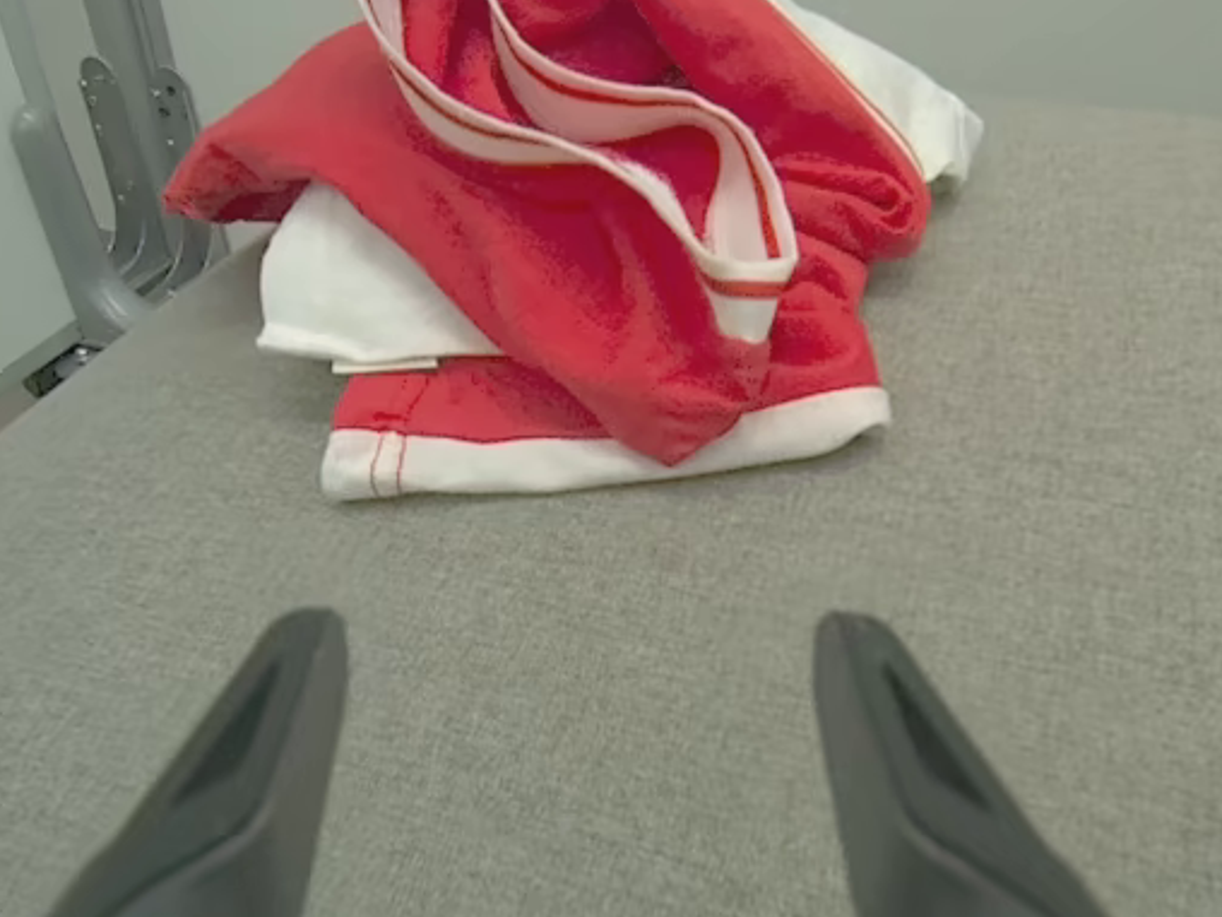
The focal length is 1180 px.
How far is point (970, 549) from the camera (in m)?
0.240
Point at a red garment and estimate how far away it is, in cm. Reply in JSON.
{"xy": [621, 241], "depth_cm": 25.5}
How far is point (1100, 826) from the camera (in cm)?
19.4
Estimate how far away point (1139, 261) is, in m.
0.320
